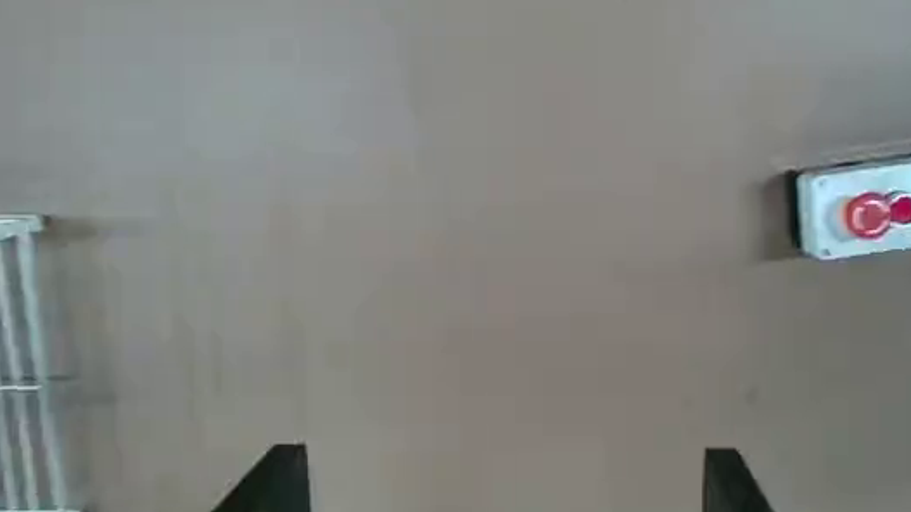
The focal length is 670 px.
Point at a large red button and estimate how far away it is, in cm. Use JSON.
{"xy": [866, 213], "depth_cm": 53.5}
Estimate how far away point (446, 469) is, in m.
0.660
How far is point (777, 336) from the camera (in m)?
0.642
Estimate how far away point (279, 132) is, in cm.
60.0
